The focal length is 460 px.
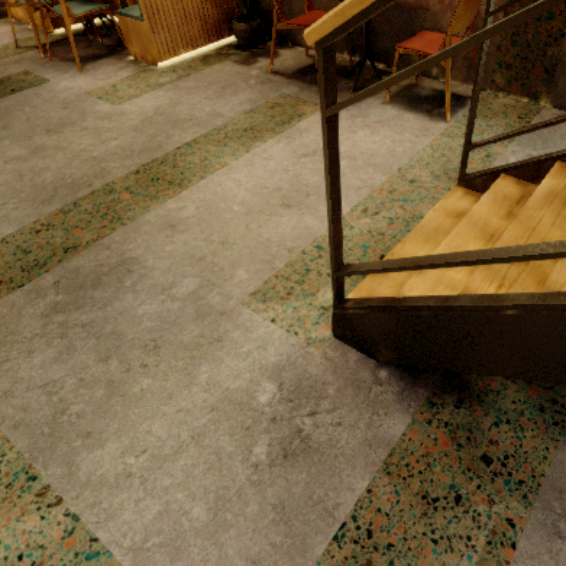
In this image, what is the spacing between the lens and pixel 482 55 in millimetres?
2058

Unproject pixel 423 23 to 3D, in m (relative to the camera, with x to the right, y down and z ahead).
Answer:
(1.22, -2.25, 3.80)

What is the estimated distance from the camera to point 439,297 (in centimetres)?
157

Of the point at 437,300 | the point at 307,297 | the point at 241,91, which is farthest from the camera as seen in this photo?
the point at 241,91

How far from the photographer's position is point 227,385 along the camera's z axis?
79.2 inches

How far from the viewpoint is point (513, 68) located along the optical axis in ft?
11.4

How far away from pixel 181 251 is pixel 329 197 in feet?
4.27

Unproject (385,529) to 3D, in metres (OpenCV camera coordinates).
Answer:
(0.35, 0.81, 1.53)

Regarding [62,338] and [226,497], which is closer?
[226,497]

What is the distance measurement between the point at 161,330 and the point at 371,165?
1.75 m

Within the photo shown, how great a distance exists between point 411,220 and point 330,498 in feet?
5.29

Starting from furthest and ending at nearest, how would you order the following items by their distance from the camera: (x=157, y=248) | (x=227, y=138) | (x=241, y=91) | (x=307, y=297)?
(x=241, y=91) > (x=227, y=138) > (x=157, y=248) > (x=307, y=297)

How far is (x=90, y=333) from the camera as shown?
232 cm

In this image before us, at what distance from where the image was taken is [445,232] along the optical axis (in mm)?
2279

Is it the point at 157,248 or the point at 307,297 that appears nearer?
the point at 307,297

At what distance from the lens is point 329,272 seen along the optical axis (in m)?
2.41

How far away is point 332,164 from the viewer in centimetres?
150

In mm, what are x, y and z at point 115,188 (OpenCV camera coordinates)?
(-1064, -622, 3204)

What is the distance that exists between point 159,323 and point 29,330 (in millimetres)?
601

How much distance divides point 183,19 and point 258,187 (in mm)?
2699

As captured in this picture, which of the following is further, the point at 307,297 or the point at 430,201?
the point at 430,201

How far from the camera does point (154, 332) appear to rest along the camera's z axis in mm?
2277

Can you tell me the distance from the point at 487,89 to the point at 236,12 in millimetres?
2915
